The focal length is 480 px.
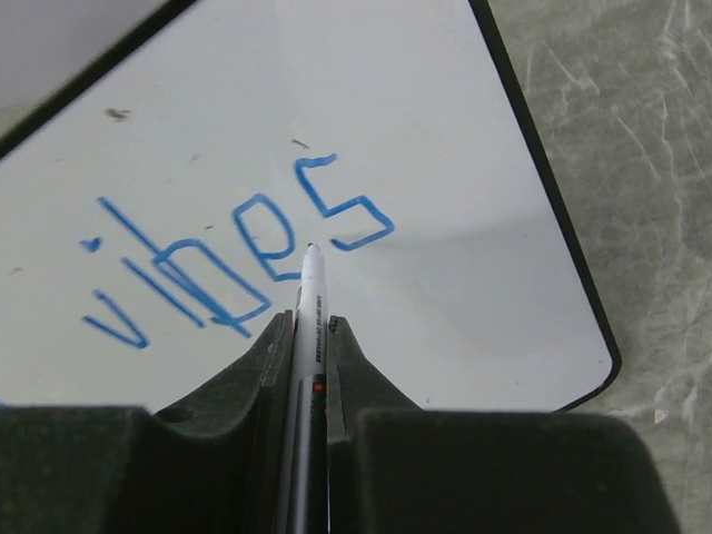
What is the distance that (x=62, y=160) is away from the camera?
16.9 cm

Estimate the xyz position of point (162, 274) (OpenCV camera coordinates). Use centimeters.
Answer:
(-8.1, 0.3, 19.9)

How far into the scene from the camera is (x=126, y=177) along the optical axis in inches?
6.93

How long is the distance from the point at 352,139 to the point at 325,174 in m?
0.017

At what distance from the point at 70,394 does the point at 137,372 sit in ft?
0.110

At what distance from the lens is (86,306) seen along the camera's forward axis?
19.9 cm

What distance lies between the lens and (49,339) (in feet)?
0.667

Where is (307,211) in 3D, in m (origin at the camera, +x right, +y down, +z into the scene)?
(-0.020, -0.023, 0.197)

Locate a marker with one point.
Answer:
(309, 284)

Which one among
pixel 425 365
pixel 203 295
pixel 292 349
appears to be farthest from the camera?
pixel 425 365

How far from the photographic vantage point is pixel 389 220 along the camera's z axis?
0.207m

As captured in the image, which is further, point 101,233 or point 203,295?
point 203,295

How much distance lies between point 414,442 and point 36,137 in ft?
0.603

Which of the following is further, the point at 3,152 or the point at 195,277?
the point at 195,277

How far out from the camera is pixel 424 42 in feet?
0.564

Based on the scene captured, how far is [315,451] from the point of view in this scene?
0.091 metres

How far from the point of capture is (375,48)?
0.557 feet

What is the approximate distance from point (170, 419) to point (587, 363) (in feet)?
0.899
